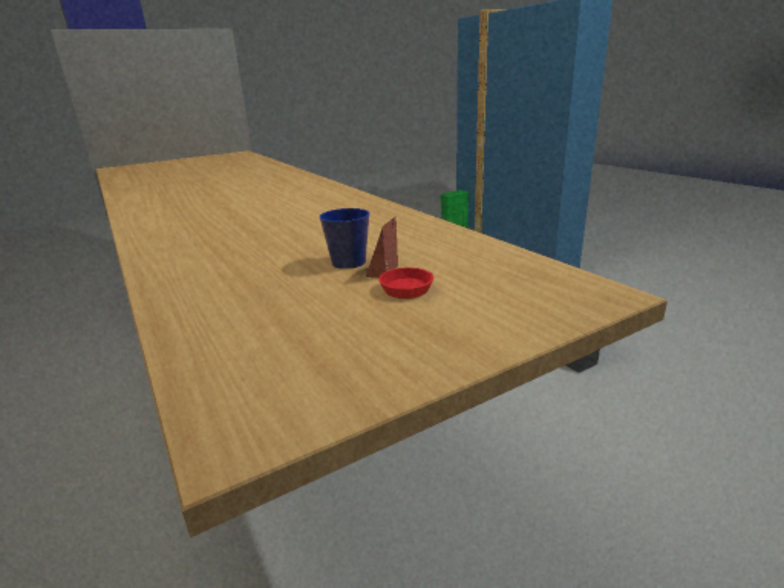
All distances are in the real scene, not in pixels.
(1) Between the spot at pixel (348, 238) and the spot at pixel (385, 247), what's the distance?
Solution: approx. 0.064 meters
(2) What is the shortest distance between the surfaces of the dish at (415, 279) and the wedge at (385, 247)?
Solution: approx. 0.012 meters
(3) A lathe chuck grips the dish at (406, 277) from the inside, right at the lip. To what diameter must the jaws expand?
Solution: approx. 0.067 meters
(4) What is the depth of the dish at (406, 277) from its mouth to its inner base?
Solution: approx. 0.013 meters
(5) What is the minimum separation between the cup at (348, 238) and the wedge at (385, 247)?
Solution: approx. 0.022 meters
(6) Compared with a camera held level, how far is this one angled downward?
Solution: approx. 25°
